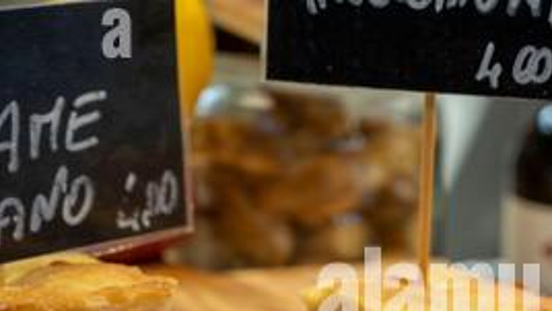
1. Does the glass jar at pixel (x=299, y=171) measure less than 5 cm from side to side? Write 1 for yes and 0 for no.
0
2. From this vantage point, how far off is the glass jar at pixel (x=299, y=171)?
Maybe 109.0 cm.
